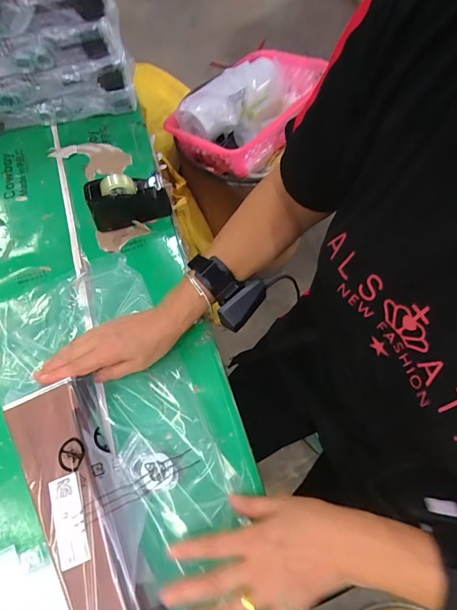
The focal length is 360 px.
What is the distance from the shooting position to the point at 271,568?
1.045ft

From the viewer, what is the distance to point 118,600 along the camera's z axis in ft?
1.074

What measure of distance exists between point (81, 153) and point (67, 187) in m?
0.073

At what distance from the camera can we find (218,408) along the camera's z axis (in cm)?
44.3

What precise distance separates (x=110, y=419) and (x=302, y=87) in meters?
0.816

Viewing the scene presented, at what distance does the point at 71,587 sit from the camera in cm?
33.9

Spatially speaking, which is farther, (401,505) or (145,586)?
(401,505)

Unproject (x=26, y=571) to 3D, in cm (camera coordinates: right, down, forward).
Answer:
(-21.0, 27.6, 37.7)

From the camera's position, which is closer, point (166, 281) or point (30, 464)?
point (30, 464)

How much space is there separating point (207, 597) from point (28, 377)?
0.317 metres

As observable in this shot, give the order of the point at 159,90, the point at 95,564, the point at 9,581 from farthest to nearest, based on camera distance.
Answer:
1. the point at 159,90
2. the point at 9,581
3. the point at 95,564

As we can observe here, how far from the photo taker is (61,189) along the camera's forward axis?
1.890 feet

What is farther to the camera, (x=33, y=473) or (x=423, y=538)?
(x=33, y=473)

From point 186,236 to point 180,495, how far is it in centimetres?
62.4

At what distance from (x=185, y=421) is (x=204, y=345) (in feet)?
0.315

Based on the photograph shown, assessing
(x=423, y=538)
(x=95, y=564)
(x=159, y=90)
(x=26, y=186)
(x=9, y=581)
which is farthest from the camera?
(x=159, y=90)

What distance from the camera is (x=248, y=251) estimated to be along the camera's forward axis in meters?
0.444

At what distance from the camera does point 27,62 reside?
52.6 centimetres

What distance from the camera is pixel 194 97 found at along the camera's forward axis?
78.6 centimetres

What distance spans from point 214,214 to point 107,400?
0.612 metres

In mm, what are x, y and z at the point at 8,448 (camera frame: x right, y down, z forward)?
(-261, 169, 430)

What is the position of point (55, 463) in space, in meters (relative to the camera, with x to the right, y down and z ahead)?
(-0.182, 0.166, 0.382)

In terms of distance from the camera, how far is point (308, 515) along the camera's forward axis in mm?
340
